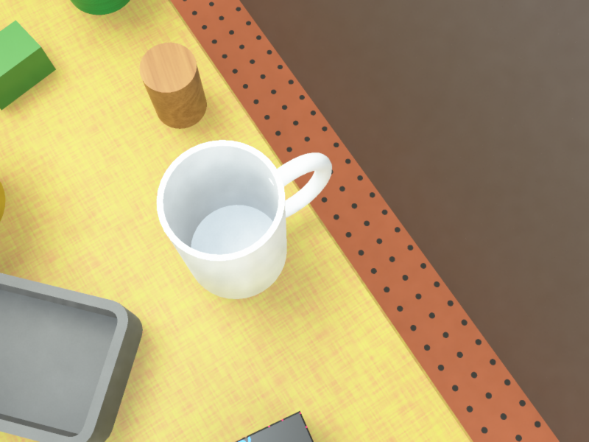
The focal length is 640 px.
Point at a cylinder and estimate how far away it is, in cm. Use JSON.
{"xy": [174, 85], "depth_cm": 40.1}
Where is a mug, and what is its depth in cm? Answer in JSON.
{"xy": [234, 213], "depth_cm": 42.3}
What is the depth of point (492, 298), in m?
0.955
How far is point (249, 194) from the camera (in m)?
0.401
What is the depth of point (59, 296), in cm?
37.2
